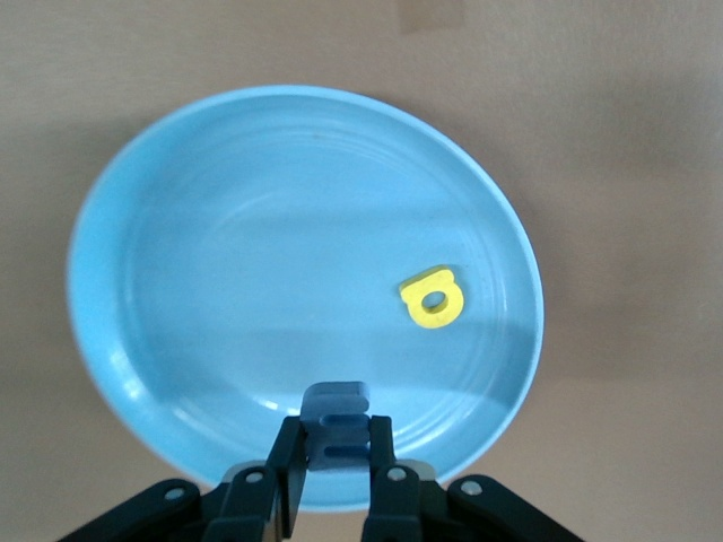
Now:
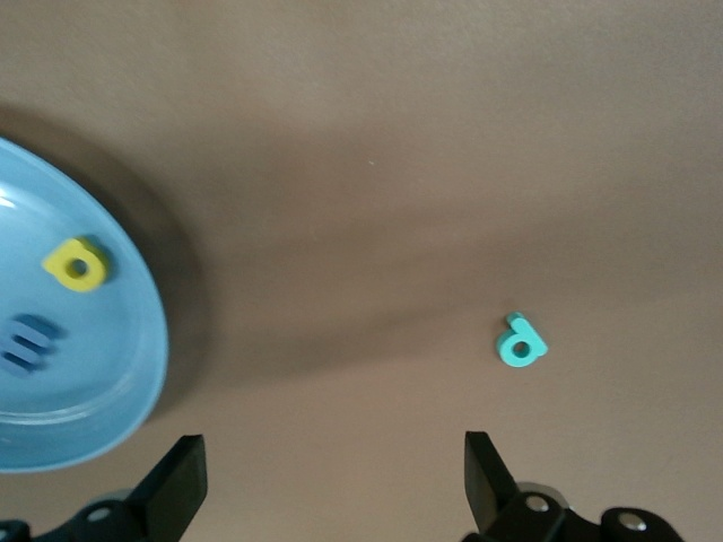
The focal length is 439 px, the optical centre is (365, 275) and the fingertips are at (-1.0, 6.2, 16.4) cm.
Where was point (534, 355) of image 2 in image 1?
out of view
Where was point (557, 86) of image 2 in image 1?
out of view
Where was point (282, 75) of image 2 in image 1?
out of view
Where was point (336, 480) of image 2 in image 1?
out of view
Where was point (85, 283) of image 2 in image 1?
[435, 320]
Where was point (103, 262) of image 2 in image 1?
[463, 297]
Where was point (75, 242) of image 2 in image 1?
[446, 271]
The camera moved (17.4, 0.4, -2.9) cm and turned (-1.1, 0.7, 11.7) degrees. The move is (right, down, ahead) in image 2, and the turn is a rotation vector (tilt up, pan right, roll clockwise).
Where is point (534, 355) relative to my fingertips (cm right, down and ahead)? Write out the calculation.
Match in image 1: out of view, so can't triangulate
Depth ~ 25.3 cm
Right of the camera = (x - centre x) * depth / focal length = (534 - 365) * 25.3 / 439 = 9.7 cm
Down from the camera = (y - centre y) * depth / focal length = (355 - 275) * 25.3 / 439 = 4.6 cm
From the fingertips = (right, down, depth) - fingertips = (9.7, 4.6, 25.3) - (-1.0, 6.2, 16.4) = (10.7, -1.6, 8.9) cm
Is that point where the fingertips would close? no
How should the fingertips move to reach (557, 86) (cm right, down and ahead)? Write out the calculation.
Match in image 1: out of view, so can't triangulate
Depth ~ 20.2 cm
Right of the camera = (x - centre x) * depth / focal length = (557 - 365) * 20.2 / 439 = 8.8 cm
Down from the camera = (y - centre y) * depth / focal length = (86 - 275) * 20.2 / 439 = -8.7 cm
From the fingertips = (right, down, depth) - fingertips = (8.8, -8.7, 20.2) - (-1.0, 6.2, 16.4) = (9.8, -14.9, 3.8) cm
Is that point where the fingertips would close? no
